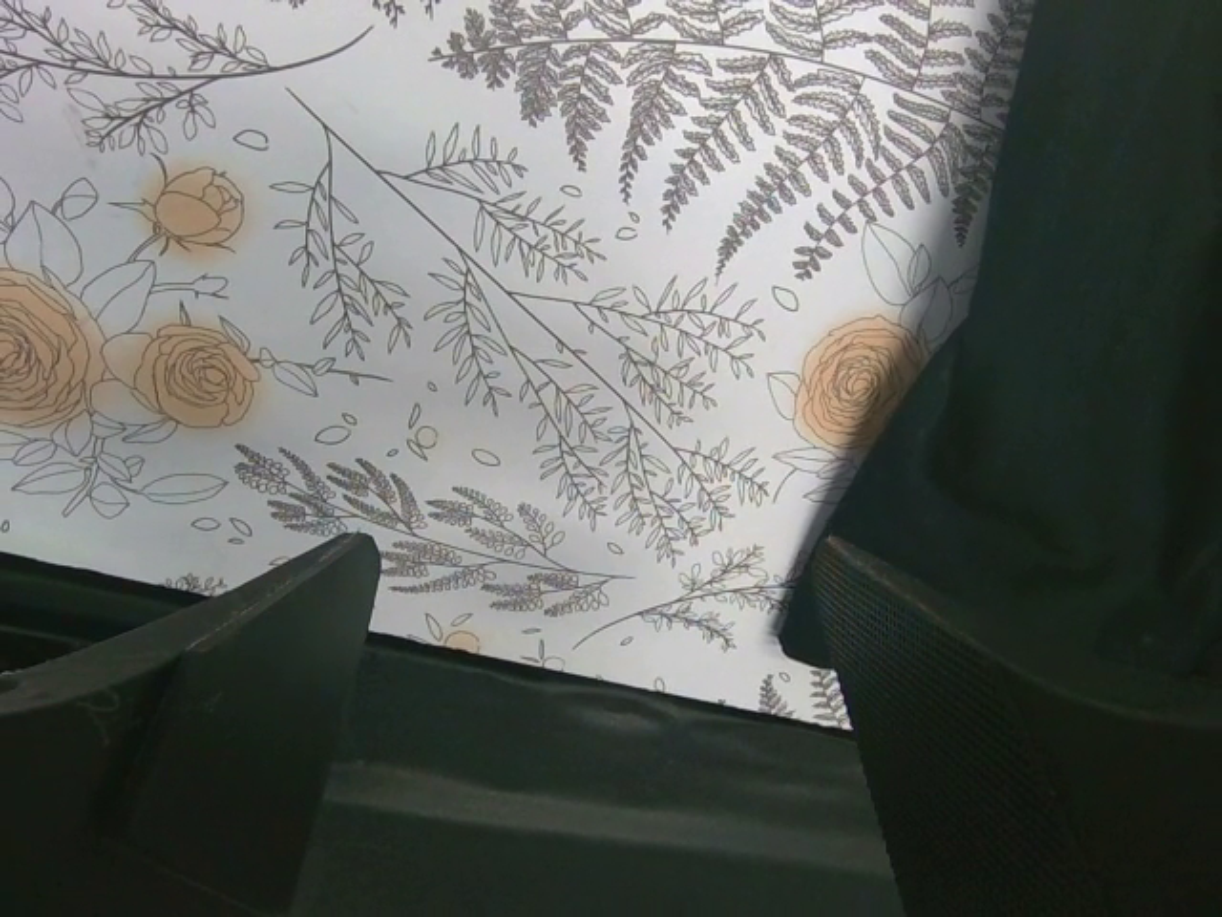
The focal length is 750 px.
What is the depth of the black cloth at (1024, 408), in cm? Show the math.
Actual size ~ 16.3 cm
Opposite edges: (1024, 58), (1024, 614)
Apparent size = 614 - 58 = 556 px
Distance = focal length * actual size / apparent size = 750 * 16.3 / 556 = 22.0 cm
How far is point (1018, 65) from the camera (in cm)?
18.1
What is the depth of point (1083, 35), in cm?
17.3
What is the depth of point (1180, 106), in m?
0.18
